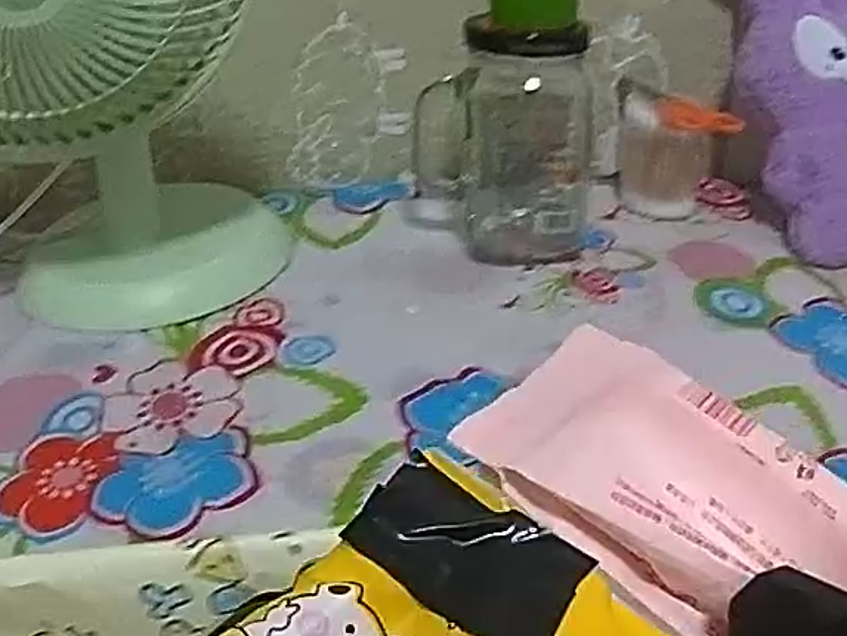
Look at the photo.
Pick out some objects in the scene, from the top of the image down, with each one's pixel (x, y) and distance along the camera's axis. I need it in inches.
glass mason jar mug: [506, 136]; 18.7 in
small clear container: [667, 145]; 21.1 in

